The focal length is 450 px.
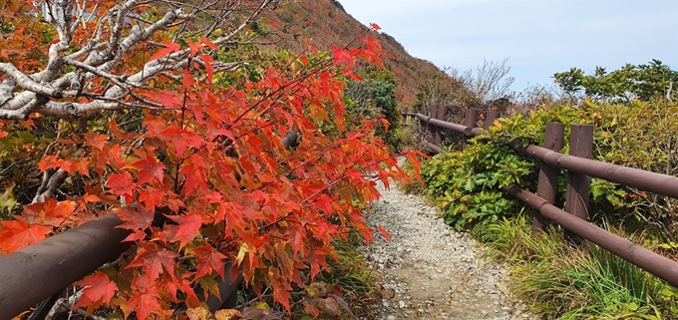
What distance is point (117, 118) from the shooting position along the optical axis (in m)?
2.41

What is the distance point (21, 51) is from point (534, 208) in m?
4.08

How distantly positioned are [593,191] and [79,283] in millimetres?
3968

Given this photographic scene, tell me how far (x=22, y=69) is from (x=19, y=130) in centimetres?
70

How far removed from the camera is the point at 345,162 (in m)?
2.65

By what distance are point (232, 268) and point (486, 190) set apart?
3.77 meters

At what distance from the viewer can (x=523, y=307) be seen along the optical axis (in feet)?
10.9

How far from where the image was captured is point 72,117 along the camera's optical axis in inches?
56.1

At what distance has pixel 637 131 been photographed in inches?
161

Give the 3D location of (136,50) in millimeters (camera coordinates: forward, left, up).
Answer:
(2688, 1203, 650)

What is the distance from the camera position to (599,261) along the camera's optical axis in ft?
10.7

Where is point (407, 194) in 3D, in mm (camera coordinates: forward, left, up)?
(6789, -1023, -523)

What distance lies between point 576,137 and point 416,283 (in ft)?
5.92

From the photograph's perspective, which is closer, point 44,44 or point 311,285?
point 311,285

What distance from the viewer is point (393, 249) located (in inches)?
180

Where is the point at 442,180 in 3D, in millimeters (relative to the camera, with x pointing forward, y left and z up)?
(5738, -1306, -265)

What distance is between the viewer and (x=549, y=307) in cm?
313

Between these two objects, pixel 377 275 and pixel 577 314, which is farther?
pixel 377 275

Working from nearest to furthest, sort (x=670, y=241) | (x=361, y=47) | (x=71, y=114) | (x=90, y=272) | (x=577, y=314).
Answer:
(x=90, y=272), (x=71, y=114), (x=361, y=47), (x=577, y=314), (x=670, y=241)

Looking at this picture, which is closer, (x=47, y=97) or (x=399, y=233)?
(x=47, y=97)

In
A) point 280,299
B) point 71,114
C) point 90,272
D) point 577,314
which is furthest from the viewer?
point 577,314

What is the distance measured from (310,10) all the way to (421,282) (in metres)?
29.5

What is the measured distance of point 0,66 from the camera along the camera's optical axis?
1.43m
